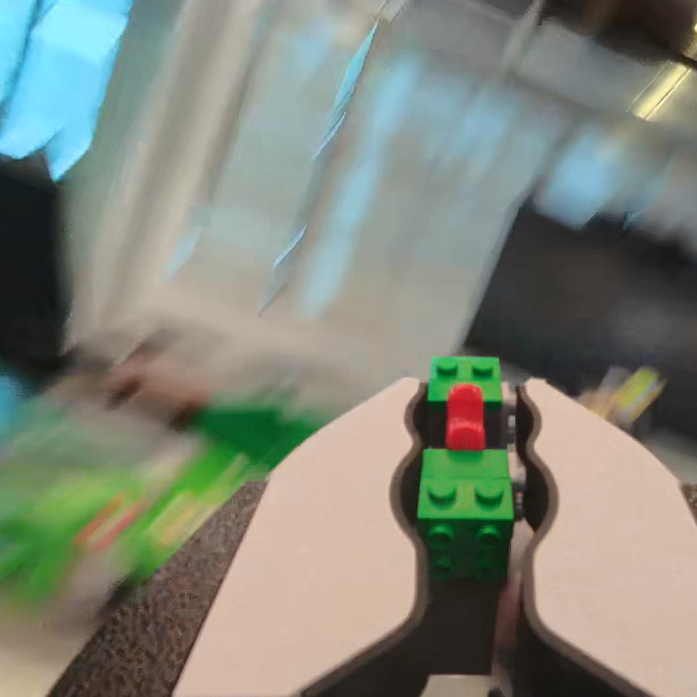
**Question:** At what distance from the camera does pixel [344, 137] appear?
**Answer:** 4431 mm

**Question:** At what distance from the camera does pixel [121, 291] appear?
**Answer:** 4495 mm

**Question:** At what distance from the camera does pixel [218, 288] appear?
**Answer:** 4581 mm

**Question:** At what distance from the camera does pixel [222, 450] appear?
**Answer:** 632 mm

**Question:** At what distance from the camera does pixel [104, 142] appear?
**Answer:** 4334 mm

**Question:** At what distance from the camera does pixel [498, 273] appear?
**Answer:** 2837 mm

